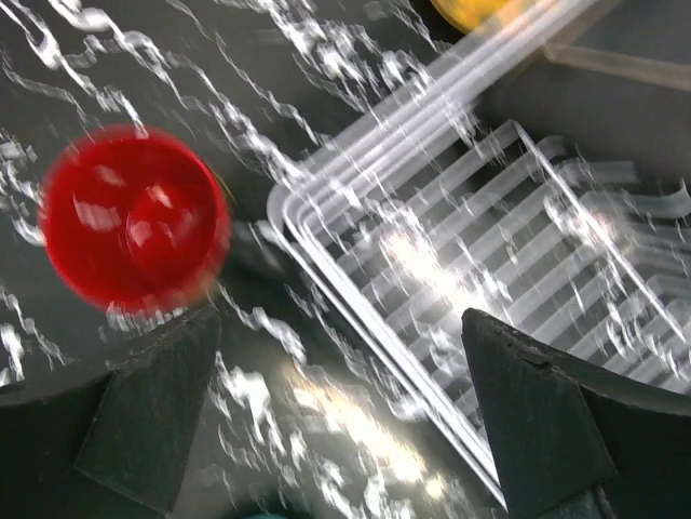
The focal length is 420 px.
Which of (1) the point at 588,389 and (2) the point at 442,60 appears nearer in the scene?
(1) the point at 588,389

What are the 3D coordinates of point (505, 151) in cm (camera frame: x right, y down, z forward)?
(14.2, -10.0, 37.4)

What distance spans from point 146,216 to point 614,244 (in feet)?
1.335

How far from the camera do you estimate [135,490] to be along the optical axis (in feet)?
0.295

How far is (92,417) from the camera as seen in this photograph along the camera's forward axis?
7.3 centimetres

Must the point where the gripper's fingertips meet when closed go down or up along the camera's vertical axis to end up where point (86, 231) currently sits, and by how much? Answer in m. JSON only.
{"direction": "up", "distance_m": 0.040}

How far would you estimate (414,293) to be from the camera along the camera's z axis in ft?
1.191

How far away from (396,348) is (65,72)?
36.1 cm

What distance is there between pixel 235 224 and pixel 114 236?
3.57 inches

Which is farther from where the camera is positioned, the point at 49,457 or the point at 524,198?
the point at 524,198

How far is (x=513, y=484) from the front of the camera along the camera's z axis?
4.22 inches

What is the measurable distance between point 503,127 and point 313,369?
0.887 feet

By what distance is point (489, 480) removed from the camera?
36.2 cm

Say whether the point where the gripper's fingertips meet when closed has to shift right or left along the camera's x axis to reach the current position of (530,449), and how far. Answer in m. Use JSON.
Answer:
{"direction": "right", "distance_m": 0.045}

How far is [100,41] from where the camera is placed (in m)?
0.350

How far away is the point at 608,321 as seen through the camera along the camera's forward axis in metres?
0.376

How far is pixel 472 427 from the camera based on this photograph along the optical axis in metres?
0.363

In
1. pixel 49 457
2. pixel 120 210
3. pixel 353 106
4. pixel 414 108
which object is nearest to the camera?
pixel 49 457

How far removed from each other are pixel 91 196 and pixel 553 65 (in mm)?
326

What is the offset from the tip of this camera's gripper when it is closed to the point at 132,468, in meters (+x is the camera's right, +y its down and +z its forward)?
(-0.043, 0.024, -0.061)

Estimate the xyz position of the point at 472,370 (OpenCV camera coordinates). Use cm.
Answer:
(4.2, 3.6, 14.1)

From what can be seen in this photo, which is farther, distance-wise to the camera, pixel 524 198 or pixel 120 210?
pixel 524 198

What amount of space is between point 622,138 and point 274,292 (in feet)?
0.878

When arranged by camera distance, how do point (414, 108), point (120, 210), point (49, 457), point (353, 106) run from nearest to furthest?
point (49, 457) → point (120, 210) → point (414, 108) → point (353, 106)

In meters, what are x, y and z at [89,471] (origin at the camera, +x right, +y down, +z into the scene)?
(-0.045, 0.036, 0.073)

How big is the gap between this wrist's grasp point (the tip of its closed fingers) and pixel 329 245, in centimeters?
21.3

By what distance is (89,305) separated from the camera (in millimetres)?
341
